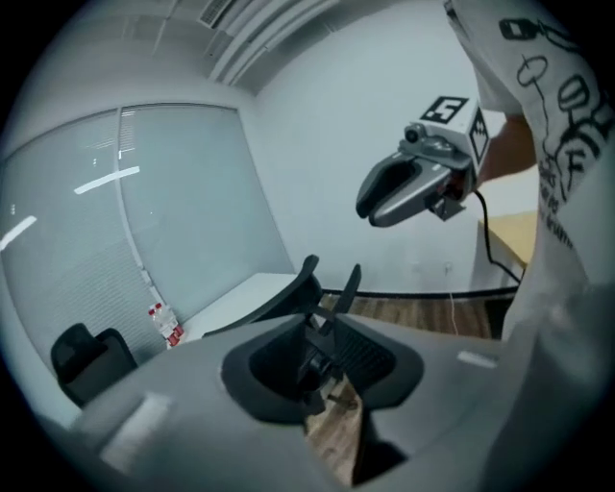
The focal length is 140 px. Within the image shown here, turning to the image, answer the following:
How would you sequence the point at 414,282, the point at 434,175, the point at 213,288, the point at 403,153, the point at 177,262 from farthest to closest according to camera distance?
the point at 414,282, the point at 213,288, the point at 177,262, the point at 403,153, the point at 434,175

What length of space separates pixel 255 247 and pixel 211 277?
398mm

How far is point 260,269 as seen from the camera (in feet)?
3.734

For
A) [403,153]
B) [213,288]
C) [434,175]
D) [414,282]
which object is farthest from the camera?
[414,282]

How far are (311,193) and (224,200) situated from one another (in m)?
0.713

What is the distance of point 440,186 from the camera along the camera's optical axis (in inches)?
4.06

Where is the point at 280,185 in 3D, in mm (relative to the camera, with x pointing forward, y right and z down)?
(1329, -299, -570)

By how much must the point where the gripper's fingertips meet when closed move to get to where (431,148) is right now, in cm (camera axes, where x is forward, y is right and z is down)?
(0.3, 12.3, -15.8)

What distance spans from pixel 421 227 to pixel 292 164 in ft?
3.867

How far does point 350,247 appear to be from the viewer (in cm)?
124.0

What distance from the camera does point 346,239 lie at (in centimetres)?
122.8

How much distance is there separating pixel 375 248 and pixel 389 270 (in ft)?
0.776

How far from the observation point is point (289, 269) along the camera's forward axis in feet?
4.552

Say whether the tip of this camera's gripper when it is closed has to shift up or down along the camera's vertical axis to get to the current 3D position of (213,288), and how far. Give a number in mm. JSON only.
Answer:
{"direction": "down", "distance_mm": 240}

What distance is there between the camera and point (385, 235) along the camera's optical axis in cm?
105.7

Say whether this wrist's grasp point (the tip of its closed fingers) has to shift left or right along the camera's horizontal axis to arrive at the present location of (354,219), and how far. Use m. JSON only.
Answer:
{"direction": "right", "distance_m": 0.340}

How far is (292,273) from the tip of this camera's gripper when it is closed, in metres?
1.332

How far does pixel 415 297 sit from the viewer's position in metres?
1.114

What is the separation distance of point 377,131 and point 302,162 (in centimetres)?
64.9

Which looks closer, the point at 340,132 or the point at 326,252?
the point at 340,132

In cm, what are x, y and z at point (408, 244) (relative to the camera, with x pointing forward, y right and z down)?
(98.9, 74.8, -0.1)

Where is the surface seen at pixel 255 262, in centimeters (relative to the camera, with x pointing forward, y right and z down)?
(110.6, -44.5, 14.4)

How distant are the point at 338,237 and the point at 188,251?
113.0 centimetres

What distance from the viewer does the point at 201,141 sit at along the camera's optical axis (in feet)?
2.587

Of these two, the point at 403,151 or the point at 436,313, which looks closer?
the point at 403,151

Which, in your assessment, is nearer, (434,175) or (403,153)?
(434,175)

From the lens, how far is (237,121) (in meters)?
1.011
